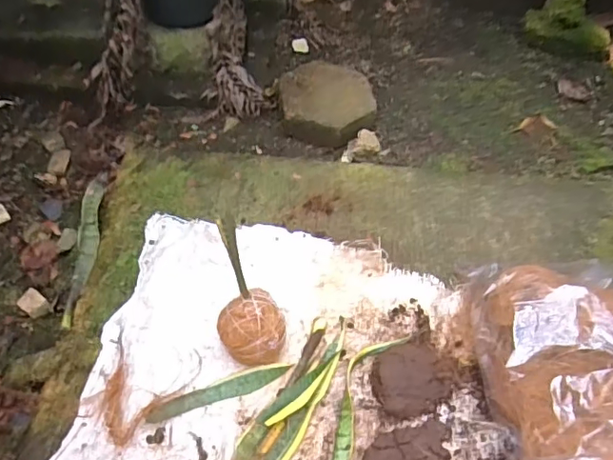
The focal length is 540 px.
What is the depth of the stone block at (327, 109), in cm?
113.4
